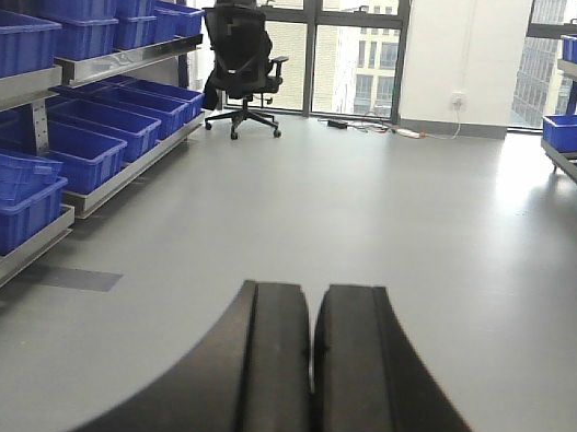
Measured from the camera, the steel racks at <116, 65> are two hundred forty-three centimetres away.
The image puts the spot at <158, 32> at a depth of two hundred eighty-eight centimetres.
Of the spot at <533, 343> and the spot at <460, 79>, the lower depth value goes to the spot at <533, 343>.
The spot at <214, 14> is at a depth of three hundred ninety-two centimetres.
